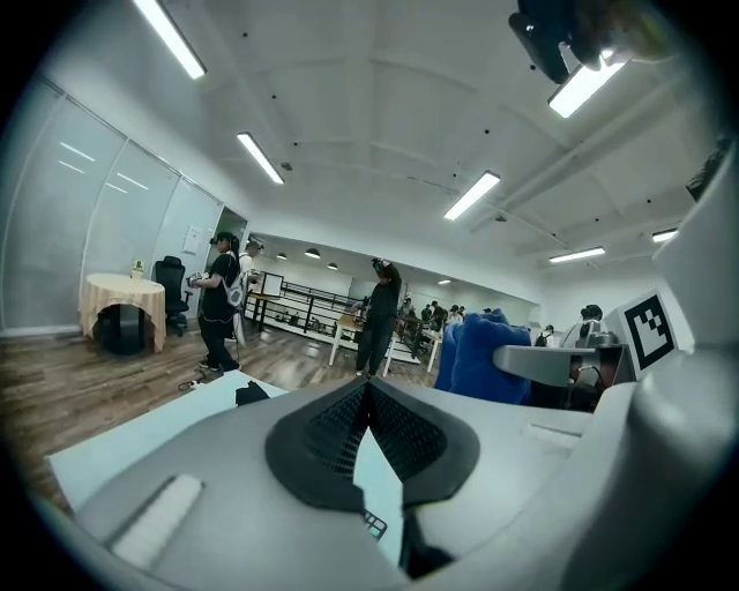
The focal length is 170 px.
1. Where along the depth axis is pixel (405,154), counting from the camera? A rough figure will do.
Pixel (405,154) appears at a camera distance of 242 centimetres.
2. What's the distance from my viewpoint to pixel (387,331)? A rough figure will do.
From the look of it, pixel (387,331) is 248 centimetres from the camera.
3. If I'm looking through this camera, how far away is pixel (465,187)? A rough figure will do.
The z-distance from the camera to pixel (465,187) is 267 centimetres.
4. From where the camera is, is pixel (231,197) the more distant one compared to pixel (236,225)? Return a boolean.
false
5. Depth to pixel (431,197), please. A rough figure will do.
The scene depth at pixel (431,197) is 336 centimetres.
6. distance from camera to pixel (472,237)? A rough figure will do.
From the lens, pixel (472,237) is about 381 centimetres away.
